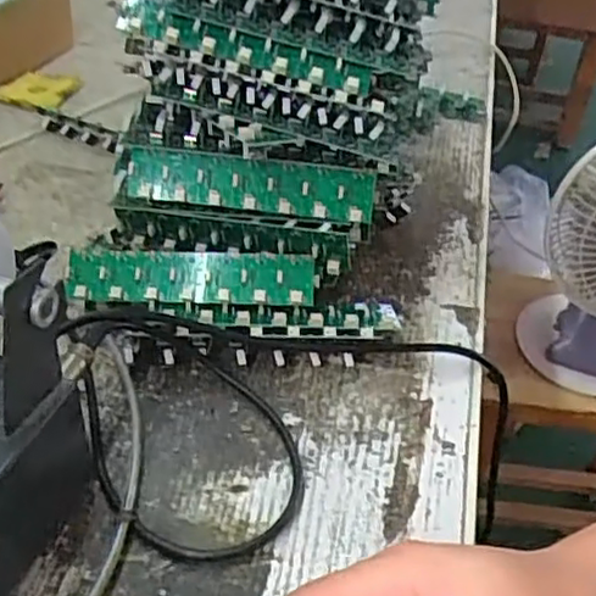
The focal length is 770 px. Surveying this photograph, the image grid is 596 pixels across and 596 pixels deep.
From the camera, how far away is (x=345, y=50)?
0.42 m

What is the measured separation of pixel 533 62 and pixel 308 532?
5.961 feet

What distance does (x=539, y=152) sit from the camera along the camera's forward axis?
1789 millimetres

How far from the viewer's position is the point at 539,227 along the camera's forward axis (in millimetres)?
1127

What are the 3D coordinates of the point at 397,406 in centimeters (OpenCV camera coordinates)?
(5.3, 5.7, 41.1)

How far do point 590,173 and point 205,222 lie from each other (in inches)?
16.21

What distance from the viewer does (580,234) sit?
68.5cm

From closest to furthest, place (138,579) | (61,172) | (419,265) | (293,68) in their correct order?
(138,579) → (293,68) → (419,265) → (61,172)

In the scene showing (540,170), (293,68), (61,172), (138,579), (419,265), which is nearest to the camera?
(138,579)

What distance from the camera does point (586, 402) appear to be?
836 mm

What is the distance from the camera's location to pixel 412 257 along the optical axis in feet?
1.65

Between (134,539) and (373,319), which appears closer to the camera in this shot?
(134,539)

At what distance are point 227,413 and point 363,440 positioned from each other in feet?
0.24

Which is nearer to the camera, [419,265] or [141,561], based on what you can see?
[141,561]

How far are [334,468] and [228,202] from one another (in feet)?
0.51

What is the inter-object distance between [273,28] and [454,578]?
0.30m

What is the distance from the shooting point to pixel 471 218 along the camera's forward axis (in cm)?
53.4

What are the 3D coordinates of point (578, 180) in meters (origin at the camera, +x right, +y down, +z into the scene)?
(0.251, -0.105, 0.695)

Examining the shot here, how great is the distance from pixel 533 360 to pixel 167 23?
595mm

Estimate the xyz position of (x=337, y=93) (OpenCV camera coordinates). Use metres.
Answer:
(0.020, -0.107, 0.402)

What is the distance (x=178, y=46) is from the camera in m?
0.40

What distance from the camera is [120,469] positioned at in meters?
0.37

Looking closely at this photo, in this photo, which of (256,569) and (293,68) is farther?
(293,68)
